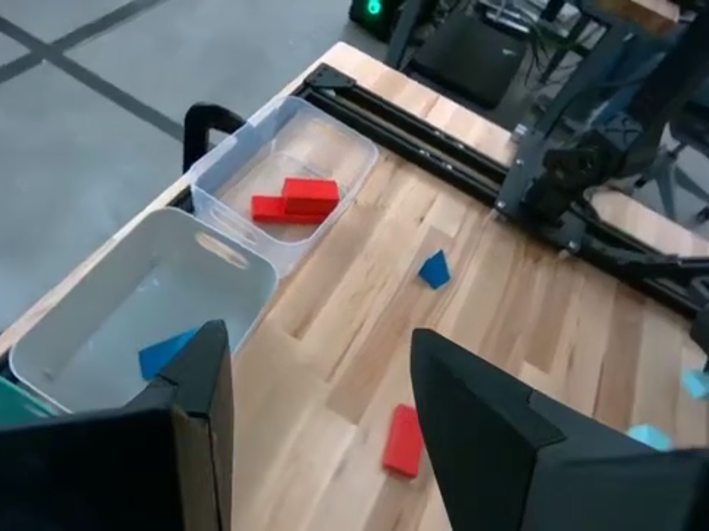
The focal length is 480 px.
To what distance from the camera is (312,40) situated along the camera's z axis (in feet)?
7.747

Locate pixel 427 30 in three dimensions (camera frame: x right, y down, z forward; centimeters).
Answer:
(33.2, -108.7, 224.1)

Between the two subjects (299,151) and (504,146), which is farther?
(504,146)

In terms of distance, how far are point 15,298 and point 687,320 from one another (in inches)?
59.15

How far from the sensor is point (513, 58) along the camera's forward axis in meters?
2.197

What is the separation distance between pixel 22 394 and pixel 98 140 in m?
1.578

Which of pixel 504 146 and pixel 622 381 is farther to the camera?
pixel 504 146

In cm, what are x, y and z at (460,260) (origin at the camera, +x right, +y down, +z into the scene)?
(13.1, -0.6, 61.7)

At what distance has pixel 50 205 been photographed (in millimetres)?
1438

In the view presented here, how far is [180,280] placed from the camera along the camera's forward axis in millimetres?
481

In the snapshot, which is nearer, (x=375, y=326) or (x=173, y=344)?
(x=173, y=344)

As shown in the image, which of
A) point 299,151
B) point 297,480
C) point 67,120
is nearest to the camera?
point 297,480

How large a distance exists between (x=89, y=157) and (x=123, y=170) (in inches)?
5.04

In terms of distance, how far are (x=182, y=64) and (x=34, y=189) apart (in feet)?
2.868

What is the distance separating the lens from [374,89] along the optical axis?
760 millimetres

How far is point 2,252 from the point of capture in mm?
1305

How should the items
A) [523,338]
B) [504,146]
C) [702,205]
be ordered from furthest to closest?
1. [702,205]
2. [504,146]
3. [523,338]

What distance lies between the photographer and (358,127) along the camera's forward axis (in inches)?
27.45

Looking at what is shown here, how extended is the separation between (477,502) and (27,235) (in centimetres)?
163.8

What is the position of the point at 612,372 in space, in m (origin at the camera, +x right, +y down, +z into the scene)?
(0.303, 0.127, 0.587)

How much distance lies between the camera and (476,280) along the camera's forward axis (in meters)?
0.606

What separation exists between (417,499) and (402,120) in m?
0.511

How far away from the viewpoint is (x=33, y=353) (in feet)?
1.157
